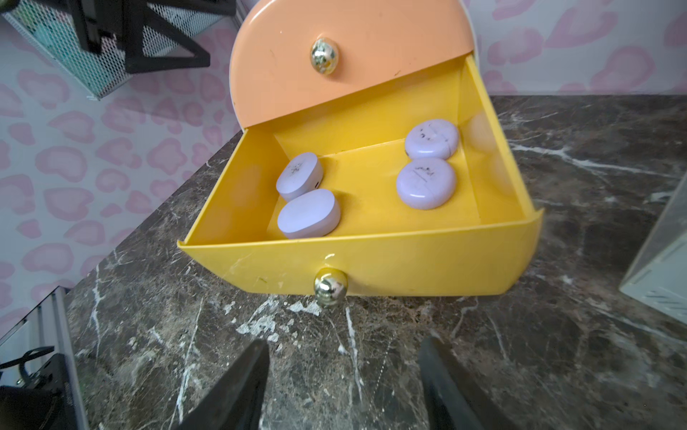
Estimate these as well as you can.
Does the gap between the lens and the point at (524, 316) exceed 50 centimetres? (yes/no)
no
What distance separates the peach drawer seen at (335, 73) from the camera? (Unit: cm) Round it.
20
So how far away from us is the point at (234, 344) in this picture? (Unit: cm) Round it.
31
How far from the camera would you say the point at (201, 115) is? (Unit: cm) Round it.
67
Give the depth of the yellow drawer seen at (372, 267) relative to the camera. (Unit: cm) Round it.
15
